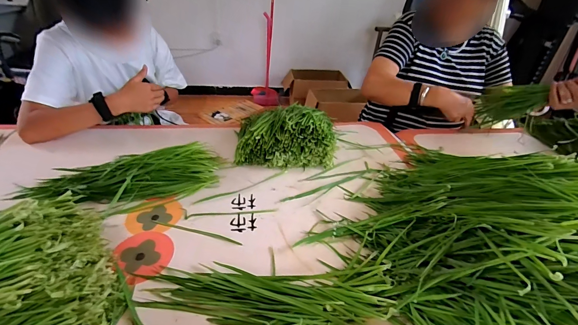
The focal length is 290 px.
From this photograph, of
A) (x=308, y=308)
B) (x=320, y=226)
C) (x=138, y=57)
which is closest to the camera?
(x=308, y=308)

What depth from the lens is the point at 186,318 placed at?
0.39 meters

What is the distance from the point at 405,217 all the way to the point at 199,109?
2.15m

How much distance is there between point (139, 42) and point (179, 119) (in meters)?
0.29

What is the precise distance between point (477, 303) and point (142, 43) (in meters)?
1.07

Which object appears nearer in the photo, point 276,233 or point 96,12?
point 276,233

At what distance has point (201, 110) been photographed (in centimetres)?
238.2

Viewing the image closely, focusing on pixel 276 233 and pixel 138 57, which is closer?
pixel 276 233

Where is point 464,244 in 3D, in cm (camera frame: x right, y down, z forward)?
(24.2, 11.3, 40.6)

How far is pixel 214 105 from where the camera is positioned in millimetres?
2535

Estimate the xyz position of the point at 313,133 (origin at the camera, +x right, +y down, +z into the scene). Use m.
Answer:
(0.055, -0.066, 0.661)

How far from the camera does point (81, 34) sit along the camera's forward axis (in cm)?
76.5

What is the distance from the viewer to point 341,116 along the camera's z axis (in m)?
2.10

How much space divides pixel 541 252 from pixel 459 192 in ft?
0.61

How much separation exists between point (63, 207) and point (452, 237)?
56.9cm

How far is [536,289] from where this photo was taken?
323 millimetres

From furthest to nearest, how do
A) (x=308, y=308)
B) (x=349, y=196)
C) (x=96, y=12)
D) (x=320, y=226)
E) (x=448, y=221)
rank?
1. (x=96, y=12)
2. (x=349, y=196)
3. (x=320, y=226)
4. (x=448, y=221)
5. (x=308, y=308)

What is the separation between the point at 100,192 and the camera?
1.838 ft

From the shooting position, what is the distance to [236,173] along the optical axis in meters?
0.66

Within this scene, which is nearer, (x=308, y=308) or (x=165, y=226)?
(x=308, y=308)

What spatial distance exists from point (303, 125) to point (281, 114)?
0.431 feet

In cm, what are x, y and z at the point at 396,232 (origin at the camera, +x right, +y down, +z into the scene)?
(17.7, 11.5, 48.7)

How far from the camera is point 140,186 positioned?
569 millimetres
